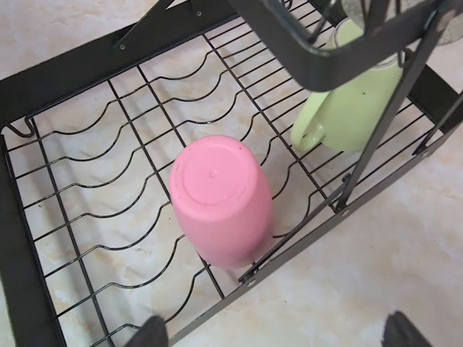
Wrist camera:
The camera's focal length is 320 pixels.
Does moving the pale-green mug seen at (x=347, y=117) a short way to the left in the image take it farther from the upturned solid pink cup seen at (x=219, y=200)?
no

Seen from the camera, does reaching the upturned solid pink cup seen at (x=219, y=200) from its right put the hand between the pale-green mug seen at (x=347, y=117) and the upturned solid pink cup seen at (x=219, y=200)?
yes

